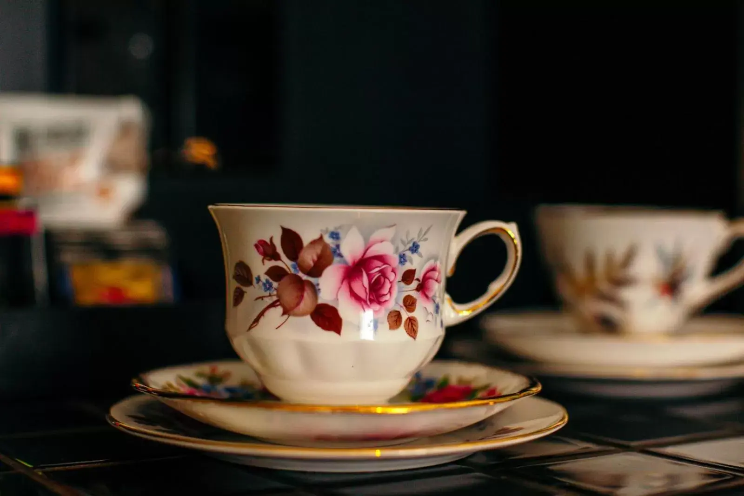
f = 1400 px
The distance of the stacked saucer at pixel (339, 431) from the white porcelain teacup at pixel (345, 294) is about 5.7 centimeters.
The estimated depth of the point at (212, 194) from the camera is 147.3 centimeters.
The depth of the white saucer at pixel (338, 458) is 42.9 centimeters.
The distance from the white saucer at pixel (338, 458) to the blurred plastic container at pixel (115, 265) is 67.1 centimeters.
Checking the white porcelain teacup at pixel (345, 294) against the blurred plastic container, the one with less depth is the white porcelain teacup.
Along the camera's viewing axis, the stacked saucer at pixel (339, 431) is 44.0 centimeters out.
